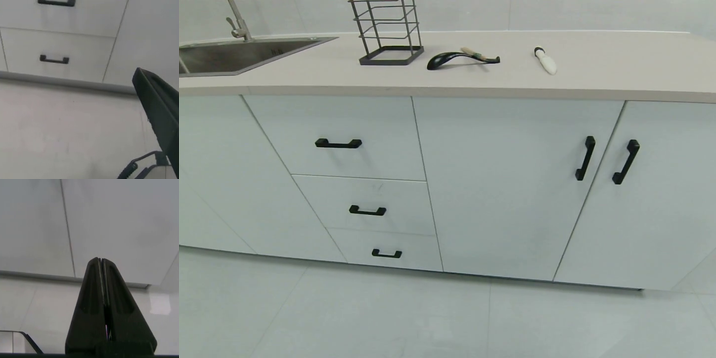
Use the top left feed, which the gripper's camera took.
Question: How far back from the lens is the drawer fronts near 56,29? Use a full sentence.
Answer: Looking through the camera, the drawer fronts near 56,29 is about 0.642 m away.

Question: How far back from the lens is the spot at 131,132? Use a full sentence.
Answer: Looking through the camera, the spot at 131,132 is about 0.857 m away.

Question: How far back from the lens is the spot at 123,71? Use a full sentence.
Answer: Looking through the camera, the spot at 123,71 is about 0.789 m away.

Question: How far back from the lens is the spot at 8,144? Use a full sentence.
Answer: Looking through the camera, the spot at 8,144 is about 0.724 m away.

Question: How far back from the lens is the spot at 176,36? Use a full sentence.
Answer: Looking through the camera, the spot at 176,36 is about 0.675 m away.

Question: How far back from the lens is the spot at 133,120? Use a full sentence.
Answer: Looking through the camera, the spot at 133,120 is about 0.892 m away.

